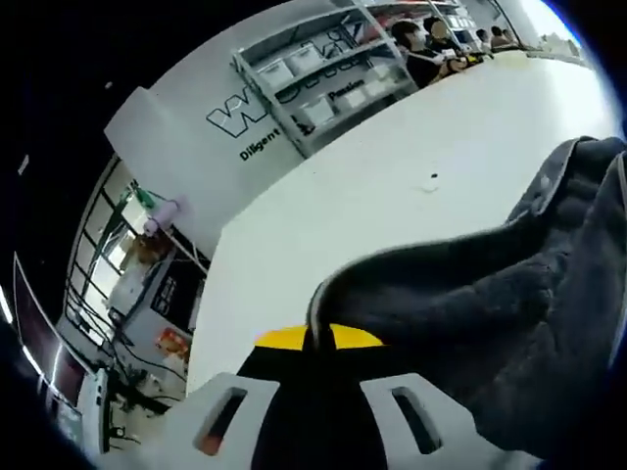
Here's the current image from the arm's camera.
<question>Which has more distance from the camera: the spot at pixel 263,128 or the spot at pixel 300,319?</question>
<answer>the spot at pixel 263,128</answer>
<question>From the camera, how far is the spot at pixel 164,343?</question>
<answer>126.0 cm</answer>
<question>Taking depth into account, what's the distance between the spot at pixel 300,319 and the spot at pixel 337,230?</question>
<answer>13.2 cm</answer>
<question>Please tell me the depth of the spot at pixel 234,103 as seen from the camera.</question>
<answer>186.2 cm</answer>
